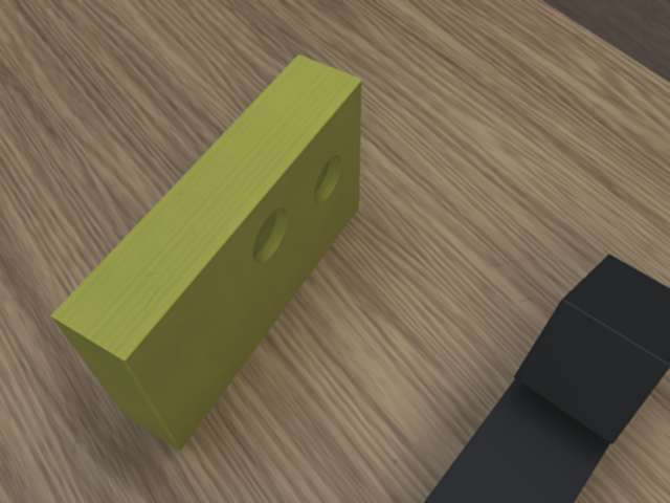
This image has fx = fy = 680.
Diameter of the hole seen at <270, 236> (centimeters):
2.5
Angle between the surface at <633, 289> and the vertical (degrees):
55
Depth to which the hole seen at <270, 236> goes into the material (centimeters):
0.6
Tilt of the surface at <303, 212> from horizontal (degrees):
90
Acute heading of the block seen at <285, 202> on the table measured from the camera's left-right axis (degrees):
59
